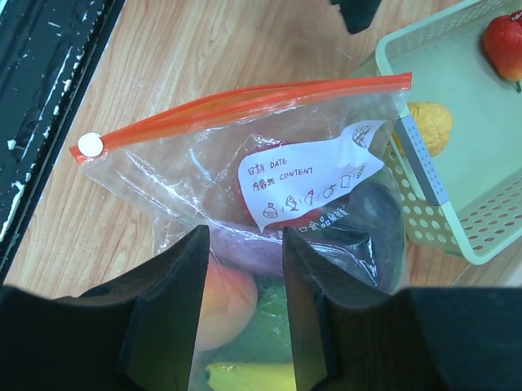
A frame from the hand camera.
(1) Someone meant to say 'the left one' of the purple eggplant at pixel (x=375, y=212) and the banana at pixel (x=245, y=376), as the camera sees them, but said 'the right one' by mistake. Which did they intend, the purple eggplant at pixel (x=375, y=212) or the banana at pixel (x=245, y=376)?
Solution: The banana.
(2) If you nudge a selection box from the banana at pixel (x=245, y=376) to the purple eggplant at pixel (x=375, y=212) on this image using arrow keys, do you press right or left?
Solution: Right.
